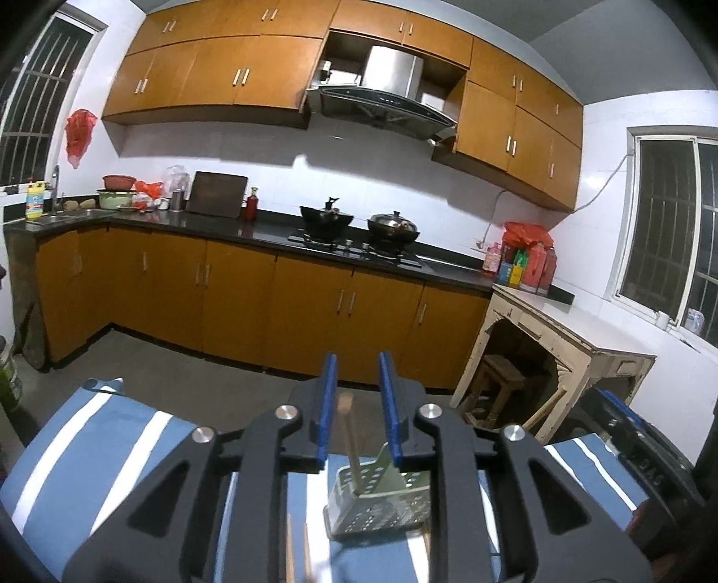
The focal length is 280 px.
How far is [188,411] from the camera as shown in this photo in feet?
3.35

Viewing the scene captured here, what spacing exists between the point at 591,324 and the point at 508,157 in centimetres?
113.1

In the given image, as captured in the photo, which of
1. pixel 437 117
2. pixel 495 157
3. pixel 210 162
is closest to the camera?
pixel 437 117

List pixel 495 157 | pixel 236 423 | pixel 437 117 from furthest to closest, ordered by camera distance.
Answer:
pixel 495 157 → pixel 437 117 → pixel 236 423

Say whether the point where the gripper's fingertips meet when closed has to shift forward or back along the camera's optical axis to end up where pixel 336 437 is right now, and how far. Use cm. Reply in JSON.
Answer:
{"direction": "forward", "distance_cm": 99.4}

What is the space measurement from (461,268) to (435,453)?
1.94 meters

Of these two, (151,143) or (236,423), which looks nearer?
(236,423)

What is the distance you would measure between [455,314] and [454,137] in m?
1.07

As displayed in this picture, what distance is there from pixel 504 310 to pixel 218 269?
1.48 m

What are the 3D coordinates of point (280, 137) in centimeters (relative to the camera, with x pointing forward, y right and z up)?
(161.9, -53.5, 106.2)

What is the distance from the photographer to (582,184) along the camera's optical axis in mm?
1467

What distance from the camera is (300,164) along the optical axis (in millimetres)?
1692

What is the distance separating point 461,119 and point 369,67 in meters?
0.65

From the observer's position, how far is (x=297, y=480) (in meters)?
0.32

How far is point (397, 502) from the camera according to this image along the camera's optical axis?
0.694 ft

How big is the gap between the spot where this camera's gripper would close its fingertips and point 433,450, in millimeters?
68

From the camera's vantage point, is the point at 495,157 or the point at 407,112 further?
the point at 495,157

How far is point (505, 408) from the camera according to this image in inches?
55.32

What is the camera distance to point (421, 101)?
1.61 metres

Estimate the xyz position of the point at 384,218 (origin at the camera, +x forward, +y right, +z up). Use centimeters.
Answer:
(153.9, 15.1, 42.5)

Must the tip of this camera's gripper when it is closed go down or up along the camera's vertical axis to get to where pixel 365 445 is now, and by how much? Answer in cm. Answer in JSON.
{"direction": "down", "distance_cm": 68.1}

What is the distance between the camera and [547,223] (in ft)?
6.20

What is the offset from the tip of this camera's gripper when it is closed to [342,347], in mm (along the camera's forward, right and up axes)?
(1355, -89, -264)

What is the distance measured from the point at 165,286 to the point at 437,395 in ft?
5.89

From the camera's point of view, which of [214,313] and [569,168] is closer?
[214,313]

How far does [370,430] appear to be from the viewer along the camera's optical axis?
125.6 cm

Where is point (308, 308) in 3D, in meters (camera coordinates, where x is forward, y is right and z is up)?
(1.392, -0.257, -0.082)
